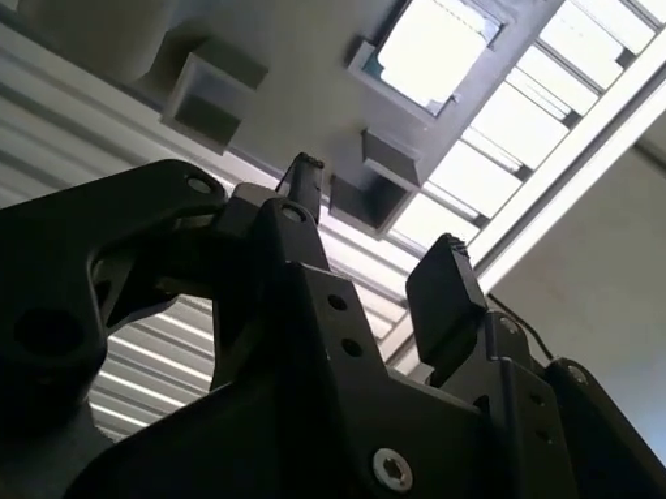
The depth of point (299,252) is 0.098 m.
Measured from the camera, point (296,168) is 0.137 m away.
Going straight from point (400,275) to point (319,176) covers 0.215 m.
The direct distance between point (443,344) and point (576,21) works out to 0.214 m.
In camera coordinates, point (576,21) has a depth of 0.256 m.
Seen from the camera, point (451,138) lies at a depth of 0.284 m.
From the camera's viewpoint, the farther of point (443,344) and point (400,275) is point (400,275).
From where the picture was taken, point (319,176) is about 0.140 m away.
